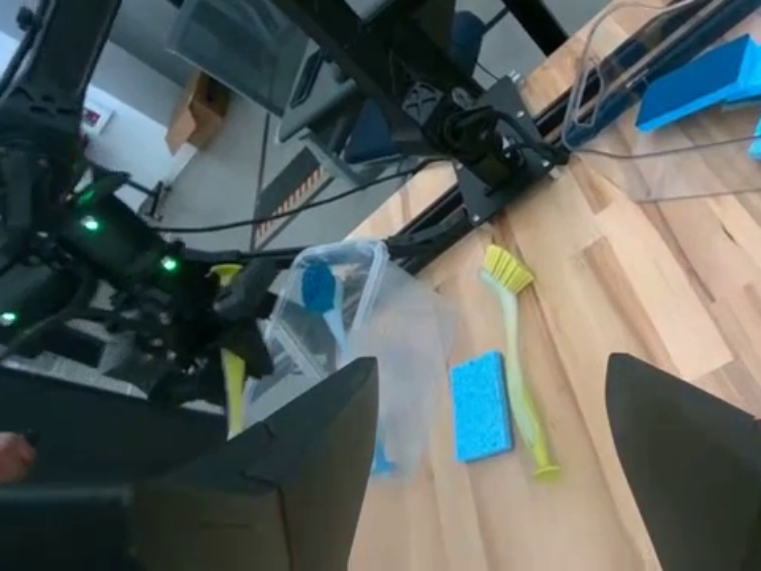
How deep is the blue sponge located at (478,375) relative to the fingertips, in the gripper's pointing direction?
383 millimetres

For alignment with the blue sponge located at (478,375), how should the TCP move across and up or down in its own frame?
right: 22 millimetres, down: 222 millimetres

